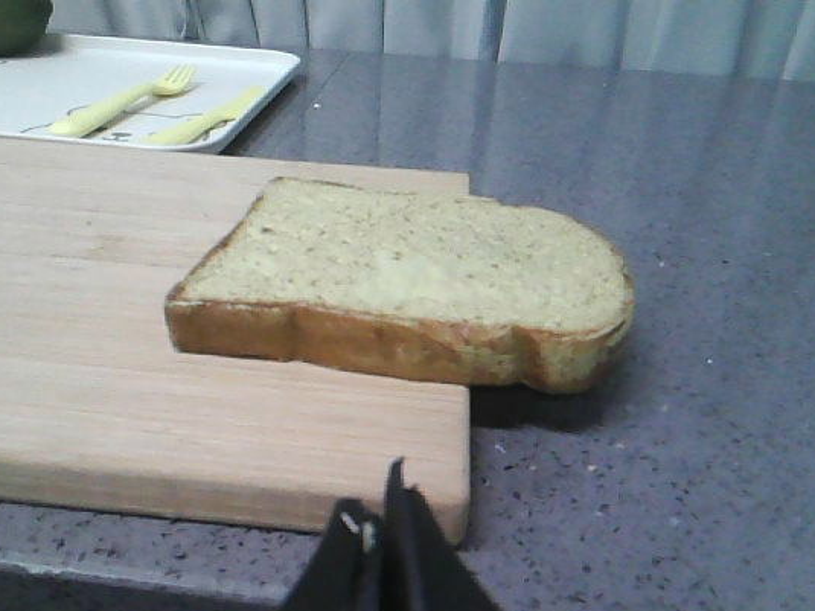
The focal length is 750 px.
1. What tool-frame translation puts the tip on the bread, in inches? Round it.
That's 0 inches right, 0 inches up and 5 inches forward.
